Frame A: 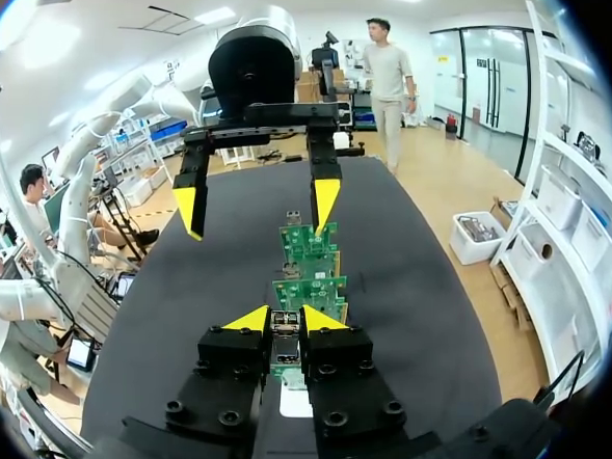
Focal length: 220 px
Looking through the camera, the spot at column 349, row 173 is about 25.7 inches away.
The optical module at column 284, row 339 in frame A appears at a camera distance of 4.1 inches.
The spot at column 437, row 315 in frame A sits 10.7 inches from the camera.
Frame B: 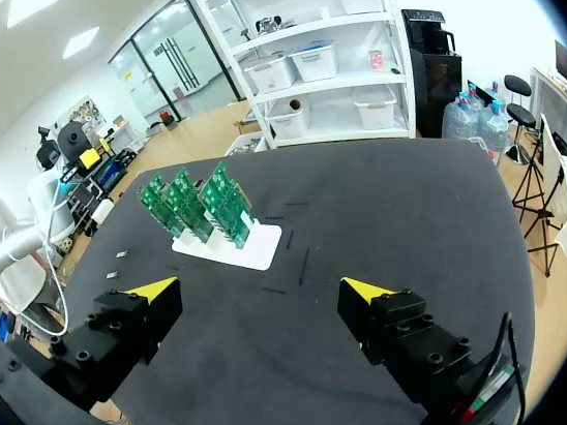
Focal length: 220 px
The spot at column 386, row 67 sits 44.3 inches from the camera.
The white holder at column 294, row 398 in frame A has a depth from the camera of 8.3 inches.
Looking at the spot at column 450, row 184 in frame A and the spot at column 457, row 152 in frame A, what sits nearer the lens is the spot at column 450, row 184 in frame A.
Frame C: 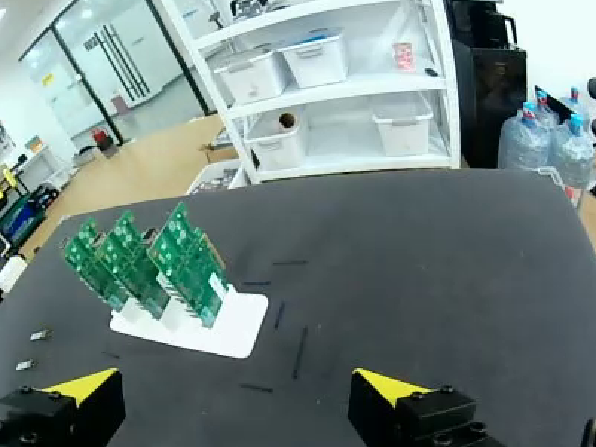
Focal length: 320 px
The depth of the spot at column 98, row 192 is 111.9 inches.
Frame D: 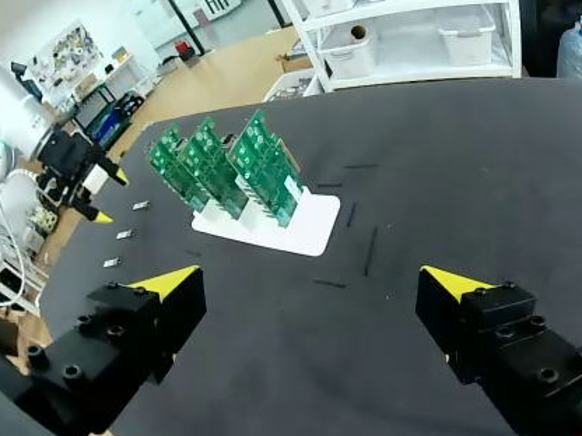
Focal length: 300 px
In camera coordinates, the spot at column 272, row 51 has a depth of 108.6 inches.
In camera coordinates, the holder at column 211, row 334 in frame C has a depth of 12.8 inches.
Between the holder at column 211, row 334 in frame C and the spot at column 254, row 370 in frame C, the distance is 2.9 inches.
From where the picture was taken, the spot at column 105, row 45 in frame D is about 124.5 inches away.
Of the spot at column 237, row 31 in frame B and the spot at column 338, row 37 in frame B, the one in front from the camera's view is the spot at column 338, row 37 in frame B.
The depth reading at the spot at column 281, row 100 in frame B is 62.6 inches.
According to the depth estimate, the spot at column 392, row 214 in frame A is 18.6 inches from the camera.
